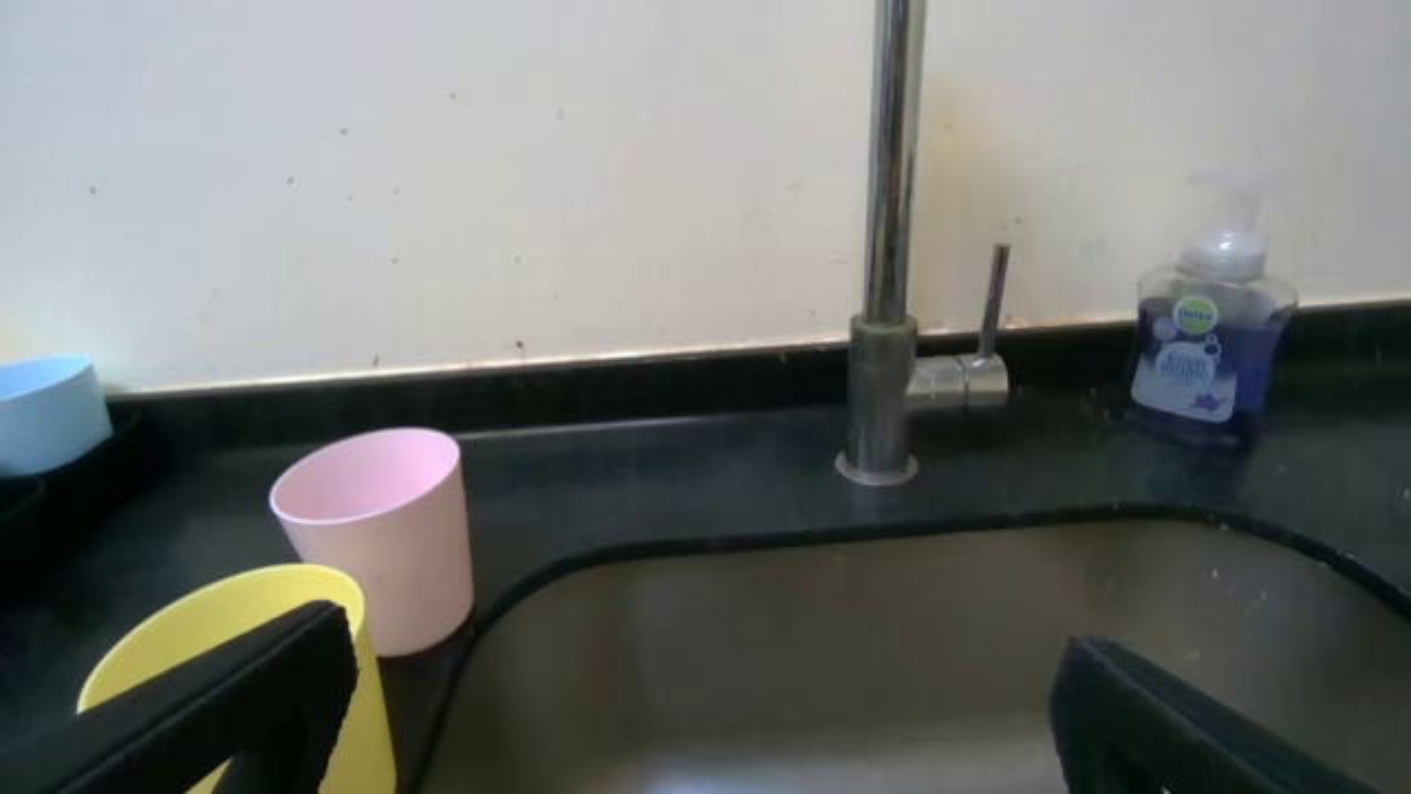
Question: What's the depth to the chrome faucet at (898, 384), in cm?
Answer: about 41.4 centimetres

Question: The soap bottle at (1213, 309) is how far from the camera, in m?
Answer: about 0.426 metres

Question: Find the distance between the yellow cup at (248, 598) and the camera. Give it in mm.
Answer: about 247 millimetres

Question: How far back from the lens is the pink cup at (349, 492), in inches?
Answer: about 13.1 inches

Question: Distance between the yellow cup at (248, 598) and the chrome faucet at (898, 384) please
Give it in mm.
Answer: about 326 millimetres

